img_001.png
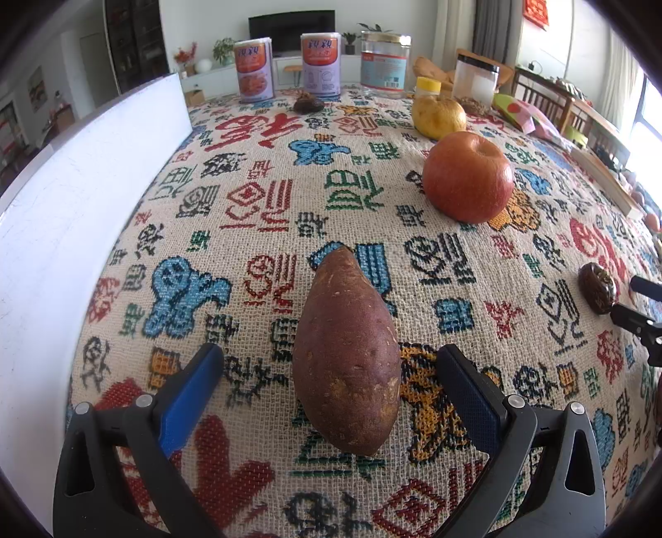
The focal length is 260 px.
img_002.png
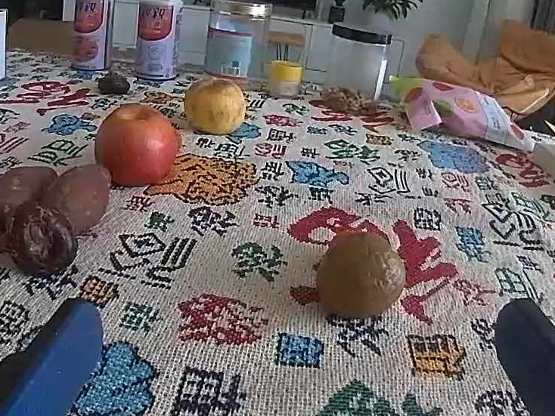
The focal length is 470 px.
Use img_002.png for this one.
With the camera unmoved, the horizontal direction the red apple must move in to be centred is right.
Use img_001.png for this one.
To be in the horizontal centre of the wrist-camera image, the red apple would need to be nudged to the left.
